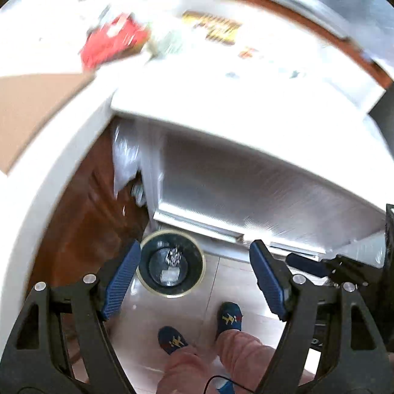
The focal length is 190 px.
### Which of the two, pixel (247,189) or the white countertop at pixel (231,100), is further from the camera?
pixel (247,189)

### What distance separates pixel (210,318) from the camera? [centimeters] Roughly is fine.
around 75 centimeters

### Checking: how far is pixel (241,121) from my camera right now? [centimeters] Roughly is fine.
around 19 centimeters

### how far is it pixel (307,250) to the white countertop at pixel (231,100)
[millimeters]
around 446 millimeters

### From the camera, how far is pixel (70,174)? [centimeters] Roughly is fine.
around 16 centimeters

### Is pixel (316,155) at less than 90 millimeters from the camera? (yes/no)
no

